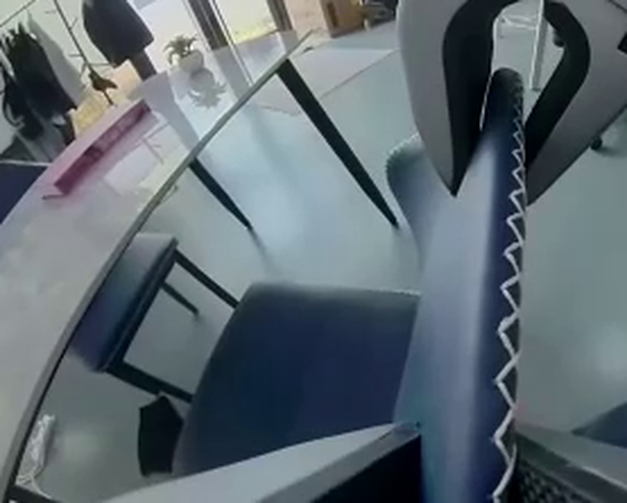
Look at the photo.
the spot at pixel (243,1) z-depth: 3.58 meters
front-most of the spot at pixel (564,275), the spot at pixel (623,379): The spot at pixel (623,379)
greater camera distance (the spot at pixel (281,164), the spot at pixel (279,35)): The spot at pixel (281,164)
